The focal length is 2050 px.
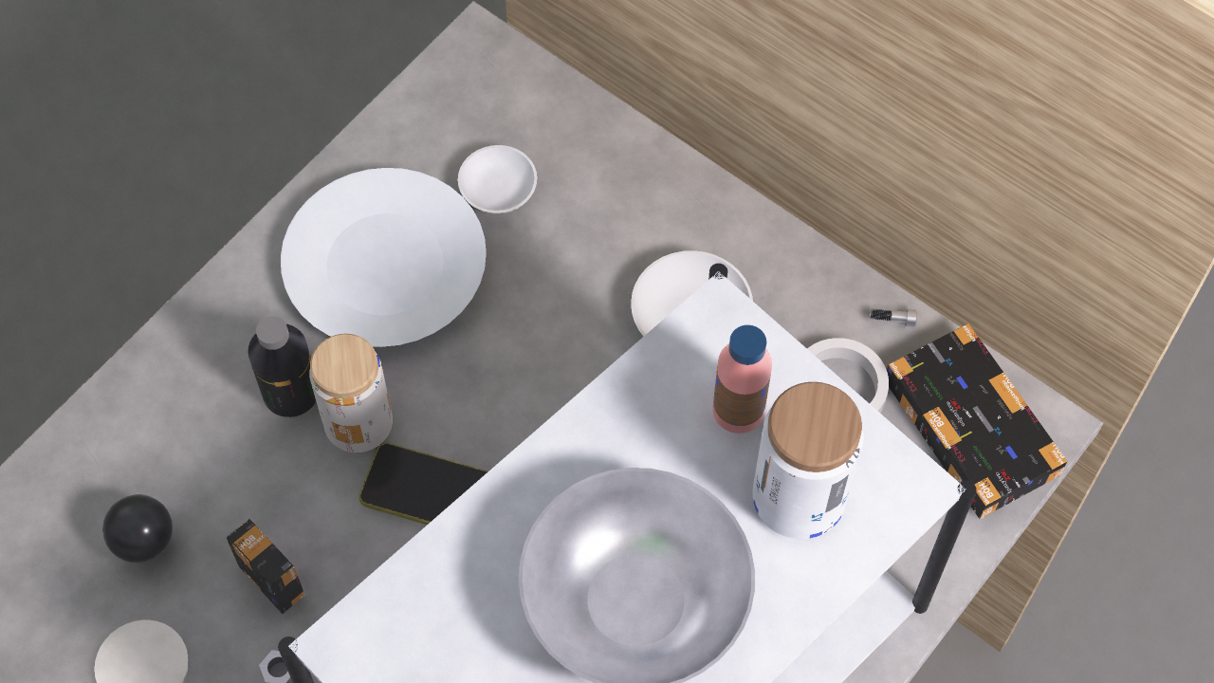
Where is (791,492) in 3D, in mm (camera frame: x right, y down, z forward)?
(147, 120, 1632)

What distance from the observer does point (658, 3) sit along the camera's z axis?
2.19 m

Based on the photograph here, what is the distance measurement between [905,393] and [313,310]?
614 millimetres

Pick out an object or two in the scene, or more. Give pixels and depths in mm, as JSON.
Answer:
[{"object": "bottle", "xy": [743, 380], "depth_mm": 1677}, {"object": "jar", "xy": [351, 393], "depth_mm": 1949}]

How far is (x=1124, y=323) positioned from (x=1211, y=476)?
1.04 metres

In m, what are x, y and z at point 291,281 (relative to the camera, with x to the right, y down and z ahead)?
(-0.329, -0.063, 2.137)

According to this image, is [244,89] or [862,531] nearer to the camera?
[862,531]

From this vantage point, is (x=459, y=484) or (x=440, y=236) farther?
(x=440, y=236)

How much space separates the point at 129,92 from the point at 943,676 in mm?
1577

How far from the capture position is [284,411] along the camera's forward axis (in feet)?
6.81

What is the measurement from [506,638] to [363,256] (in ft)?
2.03

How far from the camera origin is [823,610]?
5.544ft

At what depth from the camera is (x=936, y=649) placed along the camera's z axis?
9.451ft

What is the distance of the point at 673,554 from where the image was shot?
170.5 centimetres

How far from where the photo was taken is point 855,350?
209.7 cm

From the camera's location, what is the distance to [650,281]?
2.14m

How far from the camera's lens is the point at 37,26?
3.36 metres

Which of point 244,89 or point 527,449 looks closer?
point 527,449
